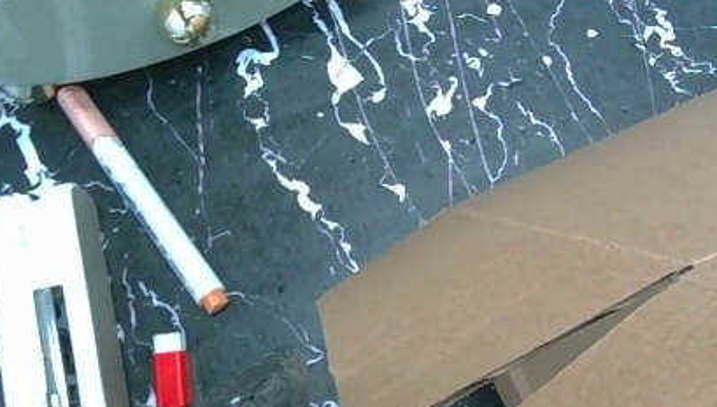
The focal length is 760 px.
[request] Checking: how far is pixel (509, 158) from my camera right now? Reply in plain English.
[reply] Approximately 35.0 cm.
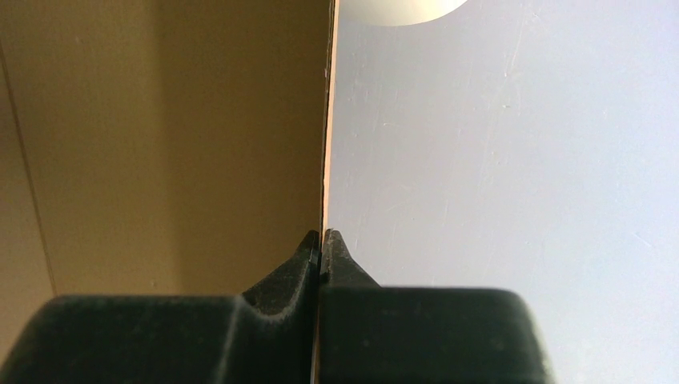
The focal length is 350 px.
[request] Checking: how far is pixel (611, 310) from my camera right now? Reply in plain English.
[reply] Approximately 49.4 cm.
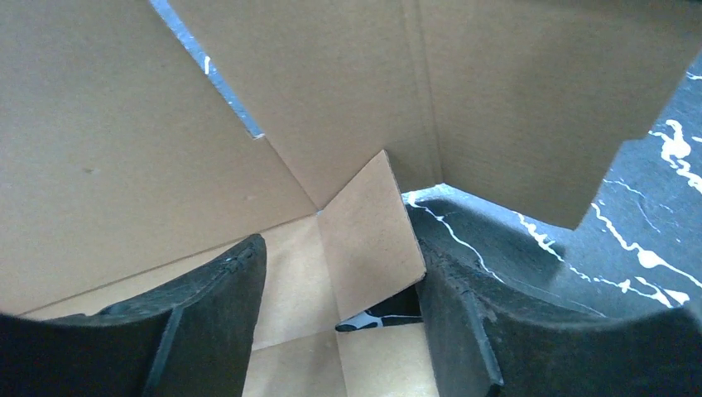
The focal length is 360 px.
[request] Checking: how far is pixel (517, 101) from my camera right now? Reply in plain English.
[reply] Approximately 10.1 cm.
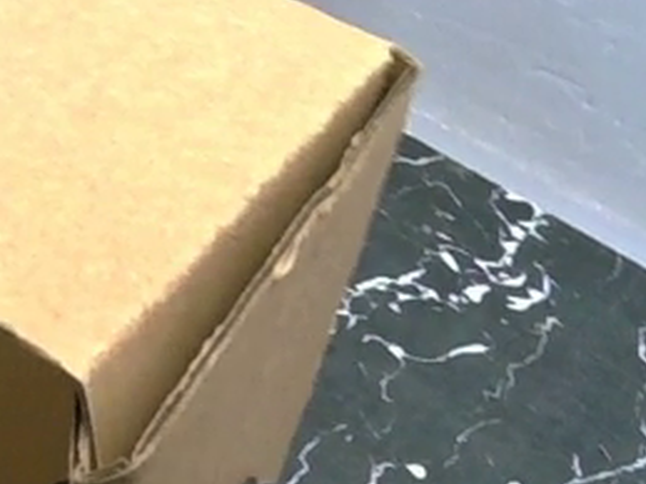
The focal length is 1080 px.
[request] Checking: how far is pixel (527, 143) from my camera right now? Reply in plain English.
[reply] Approximately 52.9 cm.
